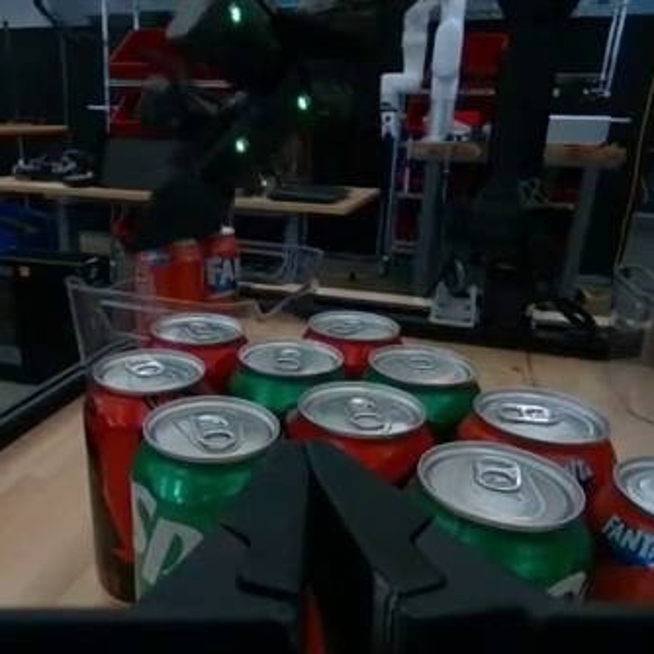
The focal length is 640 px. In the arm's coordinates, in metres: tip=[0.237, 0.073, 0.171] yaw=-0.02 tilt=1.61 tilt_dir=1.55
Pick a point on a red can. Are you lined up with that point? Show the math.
Red can: pixel (355, 331)
Going straight down, the gripper lands: below the image
Gap right in the image ≈ 0.059 m
Gap up in the image ≈ 0.261 m
Image right, in the arm's axes = (cos(yaw), sin(yaw)) = (cos(-0.02), sin(-0.02)) = (1.000, -0.020)
Image up, in the arm's axes = (-sin(yaw), cos(yaw)) = (0.020, 1.000)
Move = gap right × image right + gap up × image up = 0.059 × (1.000, -0.020) + 0.261 × (0.020, 1.000) = (0.064, 0.260) m
Target = tip + move = (0.237, 0.073) + (0.064, 0.260) = (0.301, 0.333) m
Length of the move = √(0.064² + 0.260²) = 0.268 m
Lined up (within 0.02 m)? 0.268 ≥ 0.02, so no
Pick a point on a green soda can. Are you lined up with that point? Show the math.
Green soda can: pixel (423, 371)
Going straight down, the gripper lands: below the image
Gap right in the image ≈ 0.083 m
Gap up in the image ≈ 0.201 m
Image right, in the arm's axes = (cos(yaw), sin(yaw)) = (cos(-0.02), sin(-0.02)) = (1.000, -0.020)
Image up, in the arm's axes = (-sin(yaw), cos(yaw)) = (0.020, 1.000)
Move = gap right × image right + gap up × image up = 0.083 × (1.000, -0.020) + 0.201 × (0.020, 1.000) = (0.087, 0.199) m
Target = tip + move = (0.237, 0.073) + (0.087, 0.199) = (0.324, 0.272) m
Length of the move = √(0.087² + 0.199²) = 0.217 m
Lined up (within 0.02 m)? 0.217 ≥ 0.02, so no
